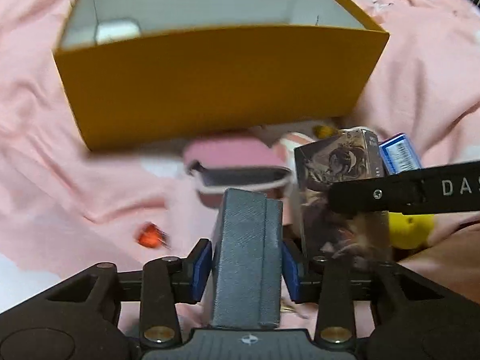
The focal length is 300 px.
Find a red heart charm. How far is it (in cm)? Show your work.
Position in the image: (150, 235)
Endpoints: (140, 227), (161, 247)
Size in the image = √((161 - 140)² + (247 - 227)²) = 29 px
True size ≈ 2.4 cm
Distance = focal length · true size / size in the image = 300 · 2.4 / 29 = 24.8 cm
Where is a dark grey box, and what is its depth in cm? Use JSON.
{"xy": [244, 249], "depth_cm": 12.3}
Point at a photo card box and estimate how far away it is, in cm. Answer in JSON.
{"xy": [335, 162], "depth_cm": 18.5}
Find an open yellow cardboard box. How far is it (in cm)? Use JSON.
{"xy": [216, 84], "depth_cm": 24.7}
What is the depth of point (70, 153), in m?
0.25
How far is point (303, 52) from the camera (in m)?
0.24
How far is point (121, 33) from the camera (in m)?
0.34
